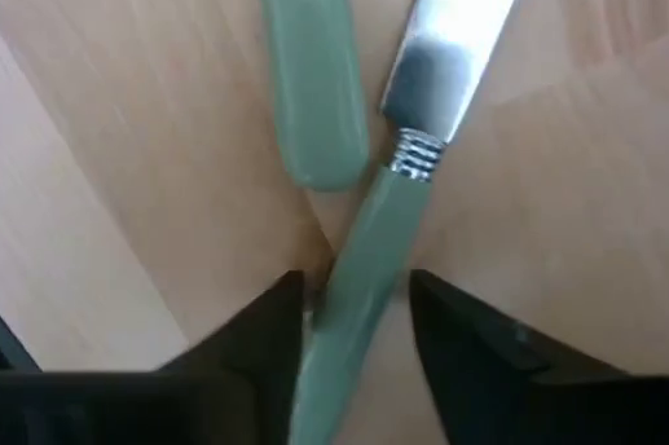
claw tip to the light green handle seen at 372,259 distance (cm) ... 2.4
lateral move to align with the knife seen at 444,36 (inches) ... 0.5 right
